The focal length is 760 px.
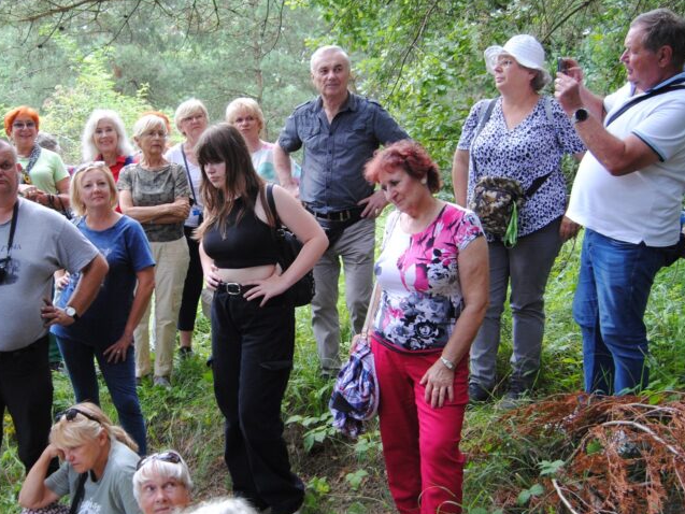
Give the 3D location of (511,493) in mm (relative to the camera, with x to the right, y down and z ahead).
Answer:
(699, 988, 3233)

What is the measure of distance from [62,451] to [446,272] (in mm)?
1780

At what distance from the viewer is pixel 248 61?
15.0 metres

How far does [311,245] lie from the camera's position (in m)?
3.34

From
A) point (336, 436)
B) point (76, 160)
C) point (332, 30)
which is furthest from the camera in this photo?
point (76, 160)

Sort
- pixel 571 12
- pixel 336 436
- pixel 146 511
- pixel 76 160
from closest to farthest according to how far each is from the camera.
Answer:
pixel 146 511 < pixel 336 436 < pixel 571 12 < pixel 76 160

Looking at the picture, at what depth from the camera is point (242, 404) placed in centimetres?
335

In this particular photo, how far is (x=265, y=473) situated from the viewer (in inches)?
138

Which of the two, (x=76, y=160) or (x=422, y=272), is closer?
(x=422, y=272)

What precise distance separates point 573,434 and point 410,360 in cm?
89

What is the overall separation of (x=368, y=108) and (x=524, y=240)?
1.25m

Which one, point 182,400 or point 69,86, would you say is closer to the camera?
point 182,400

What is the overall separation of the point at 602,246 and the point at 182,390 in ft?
9.29

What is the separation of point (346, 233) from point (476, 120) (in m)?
0.98

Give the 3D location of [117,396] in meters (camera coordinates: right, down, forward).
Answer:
(-1.21, 0.75, 3.94)

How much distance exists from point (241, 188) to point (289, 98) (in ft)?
44.2

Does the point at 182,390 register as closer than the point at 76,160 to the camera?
Yes

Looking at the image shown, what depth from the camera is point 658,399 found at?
3320 mm

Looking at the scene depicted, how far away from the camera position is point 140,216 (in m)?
4.85

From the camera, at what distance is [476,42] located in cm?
609

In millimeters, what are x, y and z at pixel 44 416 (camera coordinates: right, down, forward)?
(-1408, 756, 3441)

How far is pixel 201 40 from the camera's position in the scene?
12.9 ft

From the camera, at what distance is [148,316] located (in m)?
5.24
